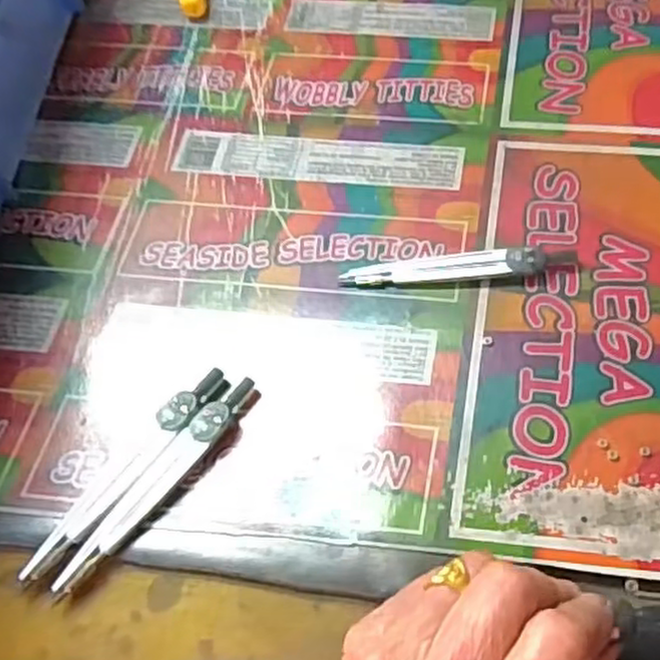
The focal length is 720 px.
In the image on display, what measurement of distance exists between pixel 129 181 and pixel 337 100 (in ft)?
0.392

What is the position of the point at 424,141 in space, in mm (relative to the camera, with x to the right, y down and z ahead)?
(55, -100, 394)

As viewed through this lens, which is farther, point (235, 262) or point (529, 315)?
point (235, 262)

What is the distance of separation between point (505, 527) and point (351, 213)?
18.2cm

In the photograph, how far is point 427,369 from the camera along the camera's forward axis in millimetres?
321

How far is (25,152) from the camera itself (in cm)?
43.1

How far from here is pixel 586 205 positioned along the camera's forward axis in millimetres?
351

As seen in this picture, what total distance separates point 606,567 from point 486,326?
4.78 inches

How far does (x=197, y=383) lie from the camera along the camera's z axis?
33.5 centimetres

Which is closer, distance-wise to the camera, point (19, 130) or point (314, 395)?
point (314, 395)

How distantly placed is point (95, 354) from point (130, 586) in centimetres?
11.1

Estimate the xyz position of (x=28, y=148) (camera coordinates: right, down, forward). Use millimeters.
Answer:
(-153, -94, 434)

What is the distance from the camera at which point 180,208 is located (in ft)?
1.312

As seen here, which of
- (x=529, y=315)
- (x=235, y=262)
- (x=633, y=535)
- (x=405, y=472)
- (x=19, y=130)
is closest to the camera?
(x=633, y=535)

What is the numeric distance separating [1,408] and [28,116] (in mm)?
174

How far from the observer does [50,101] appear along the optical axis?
45.5 cm

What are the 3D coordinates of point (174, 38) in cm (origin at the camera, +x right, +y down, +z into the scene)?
(-8.6, -17.2, 47.3)

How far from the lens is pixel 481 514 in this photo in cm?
27.7

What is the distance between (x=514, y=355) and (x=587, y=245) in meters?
0.072

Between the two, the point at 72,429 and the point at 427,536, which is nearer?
the point at 427,536

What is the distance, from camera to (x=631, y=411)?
290mm

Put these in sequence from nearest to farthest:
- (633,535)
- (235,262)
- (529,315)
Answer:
(633,535) < (529,315) < (235,262)

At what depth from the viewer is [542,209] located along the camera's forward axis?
356mm
